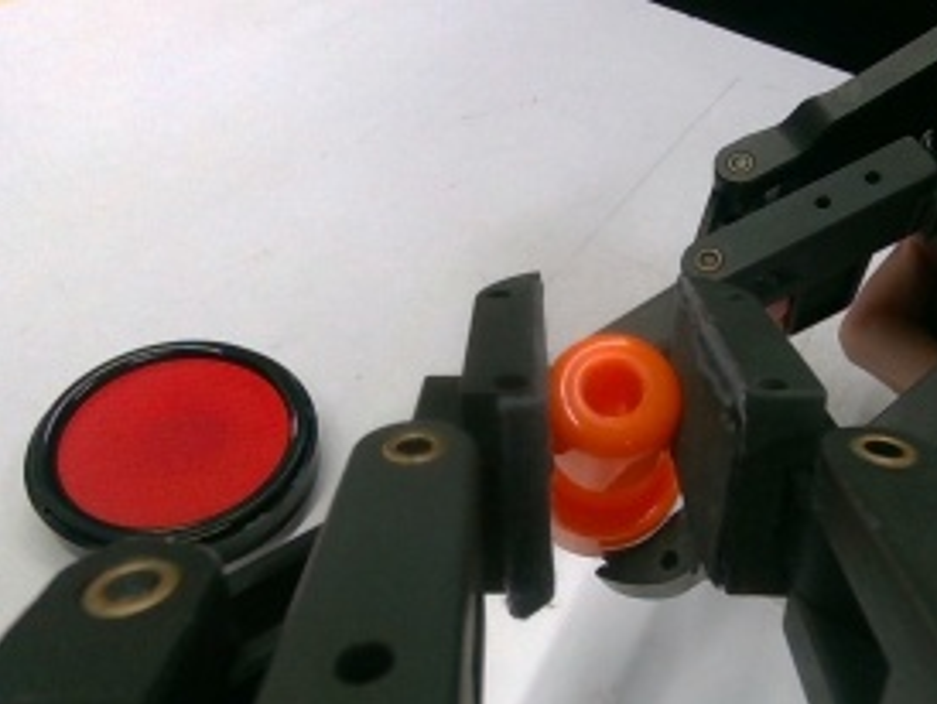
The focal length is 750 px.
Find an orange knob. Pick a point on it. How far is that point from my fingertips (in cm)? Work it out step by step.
Where the fingertips would meet: at (590, 378), depth ≈ 10.8 cm
Orange knob: at (610, 381), depth ≈ 10.3 cm
Ahead = object depth − fingertip depth = 10.3 − 10.8 = -0.5 cm
Right of the fingertips ≈ 0.3 cm
Down from the fingertips ≈ 0.1 cm
Total distance = √(ahead² + right² + down²) = √((-0.5)² + 0.3² + 0.1²) = 0.6 cm
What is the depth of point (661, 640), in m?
0.19
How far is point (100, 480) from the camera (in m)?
0.18
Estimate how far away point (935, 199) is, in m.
0.14
